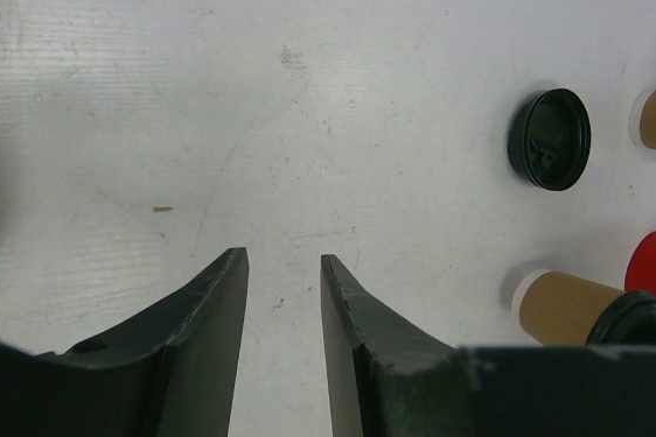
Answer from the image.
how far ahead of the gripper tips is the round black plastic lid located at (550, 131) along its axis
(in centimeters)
~25 centimeters
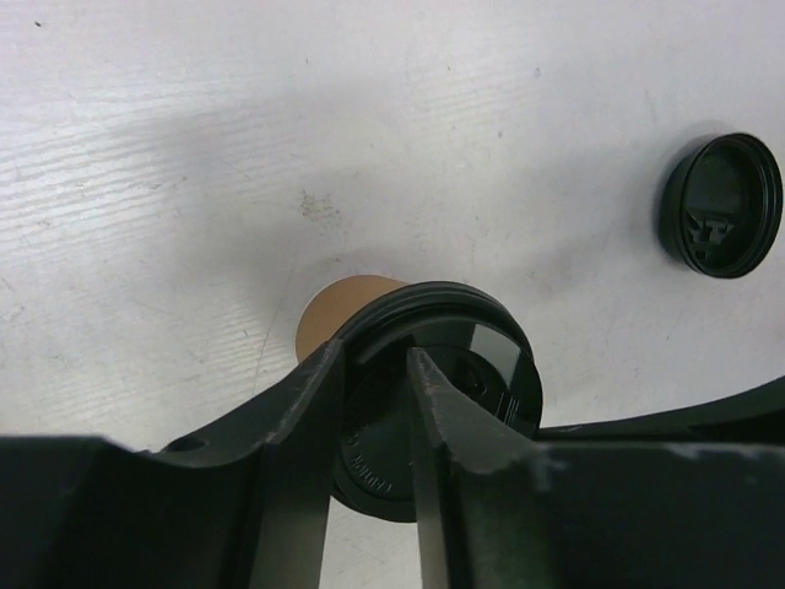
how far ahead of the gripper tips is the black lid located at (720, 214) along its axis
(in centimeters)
~17 centimeters
